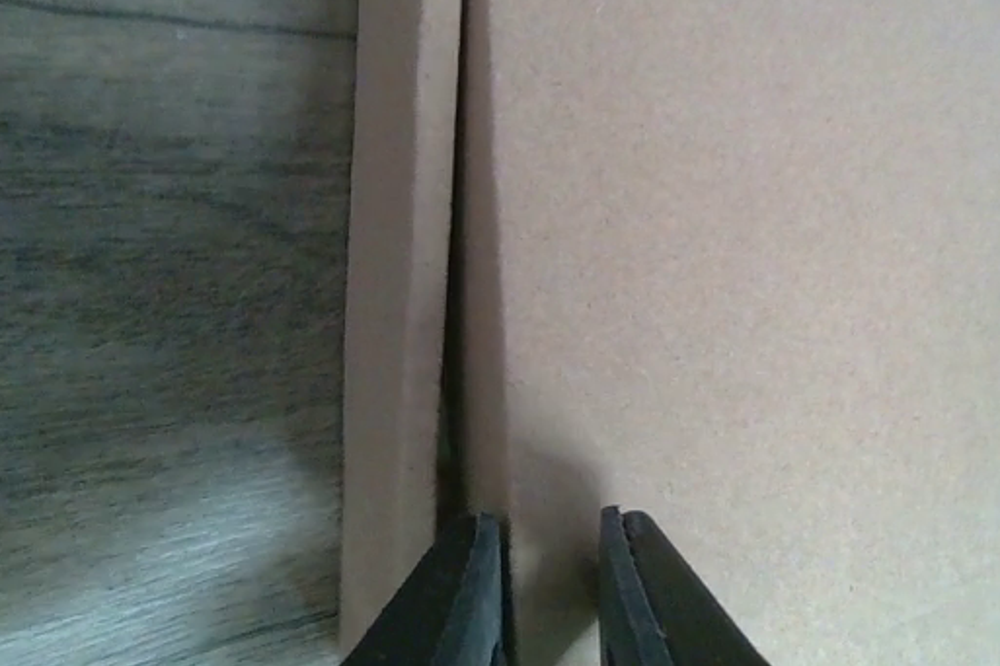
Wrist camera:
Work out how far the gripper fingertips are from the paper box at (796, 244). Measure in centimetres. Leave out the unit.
6.6
